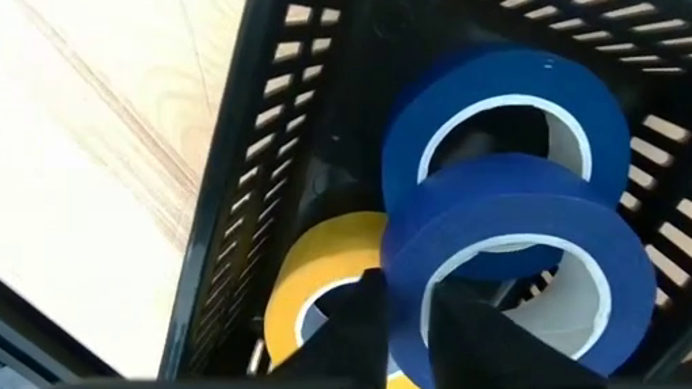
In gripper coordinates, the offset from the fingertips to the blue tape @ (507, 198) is 18mm right, 27mm up and 10mm back.
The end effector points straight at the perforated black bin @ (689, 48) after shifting 57mm right and 57mm up.
